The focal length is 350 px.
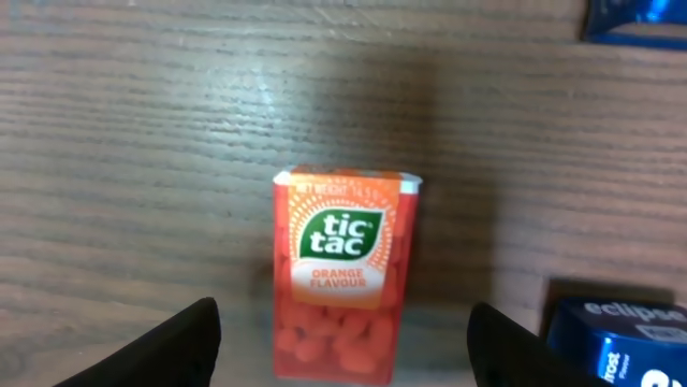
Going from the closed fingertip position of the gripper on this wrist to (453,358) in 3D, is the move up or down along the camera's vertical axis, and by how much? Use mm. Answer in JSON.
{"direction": "down", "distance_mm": 19}

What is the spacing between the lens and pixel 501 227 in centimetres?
10.6

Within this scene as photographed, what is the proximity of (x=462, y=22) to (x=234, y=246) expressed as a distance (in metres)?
0.092

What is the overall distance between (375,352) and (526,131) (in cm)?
7.7

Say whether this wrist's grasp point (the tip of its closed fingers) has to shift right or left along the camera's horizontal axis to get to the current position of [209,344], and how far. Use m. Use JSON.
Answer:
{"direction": "left", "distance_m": 0.035}

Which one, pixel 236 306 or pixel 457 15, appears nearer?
pixel 457 15

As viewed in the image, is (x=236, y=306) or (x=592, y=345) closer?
(x=592, y=345)

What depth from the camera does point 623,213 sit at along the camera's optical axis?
4.12 inches

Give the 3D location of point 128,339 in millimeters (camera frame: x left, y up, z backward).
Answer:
(70, -49, -117)

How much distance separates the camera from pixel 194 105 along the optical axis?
10.0cm

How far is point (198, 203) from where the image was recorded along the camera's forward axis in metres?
0.106

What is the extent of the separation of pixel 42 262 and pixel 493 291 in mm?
145

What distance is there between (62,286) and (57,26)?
8.0 centimetres

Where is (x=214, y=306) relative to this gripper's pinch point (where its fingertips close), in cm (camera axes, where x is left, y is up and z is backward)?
(3.4, 0.4, 0.0)

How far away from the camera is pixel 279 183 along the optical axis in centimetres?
8.7

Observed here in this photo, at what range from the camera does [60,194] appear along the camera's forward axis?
10.6cm

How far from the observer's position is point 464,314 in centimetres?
11.2

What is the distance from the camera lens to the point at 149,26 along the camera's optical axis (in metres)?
0.094

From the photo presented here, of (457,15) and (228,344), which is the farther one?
(228,344)

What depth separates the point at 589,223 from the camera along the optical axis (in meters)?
0.105

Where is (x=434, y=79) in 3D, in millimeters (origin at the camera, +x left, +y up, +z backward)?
(-28, 32, -97)

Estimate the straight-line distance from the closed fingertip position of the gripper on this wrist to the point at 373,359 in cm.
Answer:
1.6

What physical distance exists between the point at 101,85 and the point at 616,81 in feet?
0.477

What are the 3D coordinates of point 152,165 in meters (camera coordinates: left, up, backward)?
(0.055, 0.009, -0.103)

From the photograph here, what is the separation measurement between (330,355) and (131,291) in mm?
68
